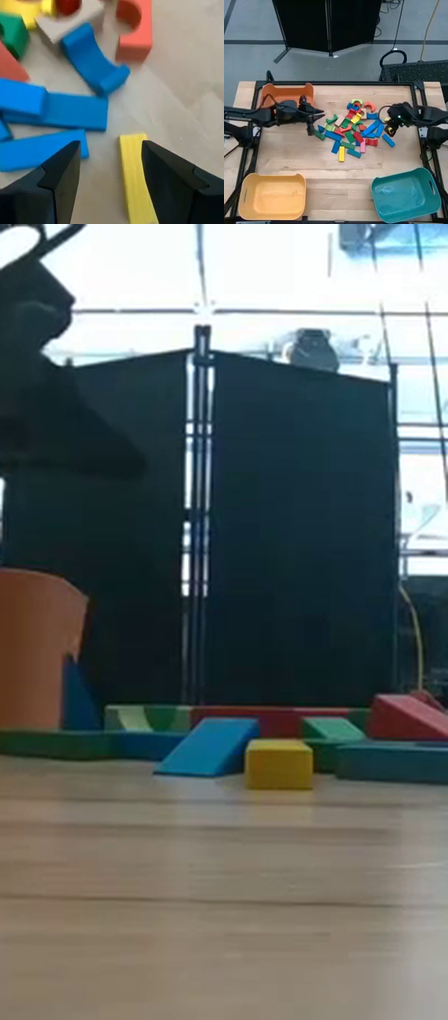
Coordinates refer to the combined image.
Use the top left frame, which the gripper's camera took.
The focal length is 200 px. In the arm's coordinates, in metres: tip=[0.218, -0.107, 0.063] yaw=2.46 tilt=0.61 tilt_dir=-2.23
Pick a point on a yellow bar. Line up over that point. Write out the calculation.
Yellow bar: pixel (136, 180)
Where the gripper would land: (104, 154)
Error right in the picture ≈ 0.025 m
Error up in the picture ≈ -0.022 m
Picture right, in the arm's axes = (cos(yaw), sin(yaw)) = (cos(2.46), sin(2.46)) = (-0.777, 0.630)
Picture up, in the arm's axes = (-sin(yaw), cos(yaw)) = (-0.630, -0.777)
Move = error right × picture right + error up × picture up = 0.025 × (-0.777, 0.630) + (-0.022) × (-0.630, -0.777) = (-0.006, 0.033) m
Goal = tip + move = (0.218, -0.107) + (-0.006, 0.033) = (0.212, -0.074) m
Length of the move = √((-0.006)² + 0.033²) = 0.034 m
Lined up before moving (within 0.02 m)? 0.034 ≥ 0.02, so no
